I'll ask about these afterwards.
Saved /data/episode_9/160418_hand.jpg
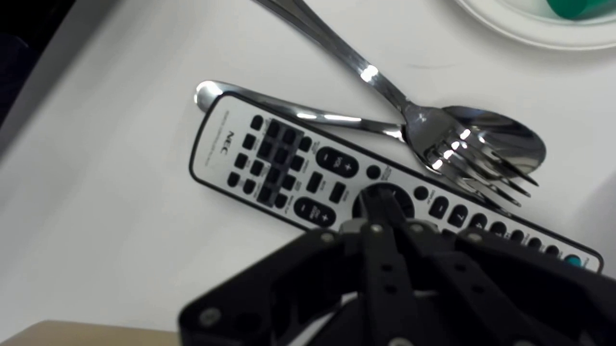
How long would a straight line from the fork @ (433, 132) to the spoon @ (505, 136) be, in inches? 1.4 in
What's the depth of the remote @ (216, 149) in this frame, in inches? 7.4 in
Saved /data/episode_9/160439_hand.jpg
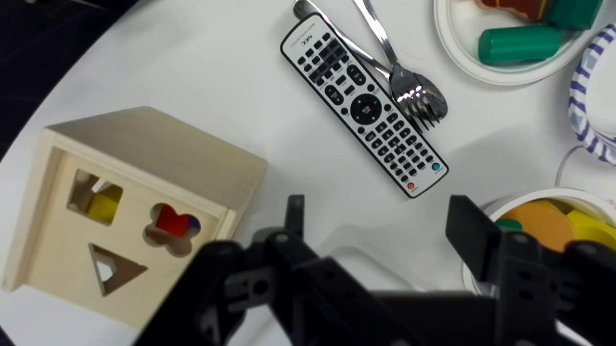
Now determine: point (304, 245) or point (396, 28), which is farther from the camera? Point (396, 28)
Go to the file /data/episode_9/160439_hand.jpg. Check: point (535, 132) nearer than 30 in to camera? Yes
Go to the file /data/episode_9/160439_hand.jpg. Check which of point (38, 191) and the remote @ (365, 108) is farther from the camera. The remote @ (365, 108)
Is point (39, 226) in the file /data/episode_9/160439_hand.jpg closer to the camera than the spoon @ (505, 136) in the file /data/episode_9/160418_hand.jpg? No
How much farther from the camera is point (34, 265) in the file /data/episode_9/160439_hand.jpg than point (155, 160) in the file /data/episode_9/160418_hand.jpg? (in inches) 2.4 in
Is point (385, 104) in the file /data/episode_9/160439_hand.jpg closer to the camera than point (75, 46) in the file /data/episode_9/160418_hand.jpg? No
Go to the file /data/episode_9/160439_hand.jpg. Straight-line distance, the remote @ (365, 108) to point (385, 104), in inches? 0.8 in
